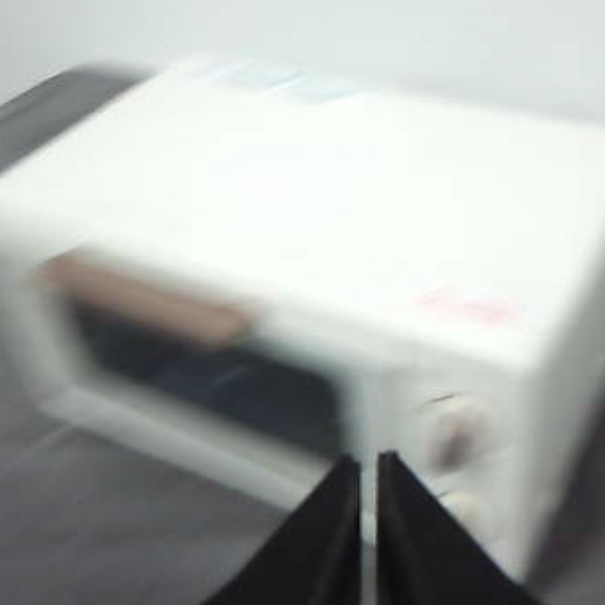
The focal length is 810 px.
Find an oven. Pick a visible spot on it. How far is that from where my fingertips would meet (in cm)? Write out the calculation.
Where the fingertips would meet: pixel (370, 481), depth: about 12.3 cm
Oven: pixel (333, 309), depth: about 38.7 cm
Ahead = object depth - fingertip depth = 38.7 - 12.3 = 26.4 cm
Right of the fingertips: about -1.6 cm
Down from the fingertips: about -1.9 cm
Total distance = sqrt(ahead^2 + right^2 + down^2) = sqrt(26.4^2 + (-1.6)^2 + (-1.9)^2) = 26.5 cm
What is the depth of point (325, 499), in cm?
10.5
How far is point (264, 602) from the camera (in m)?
0.080
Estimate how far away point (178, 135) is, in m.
0.525
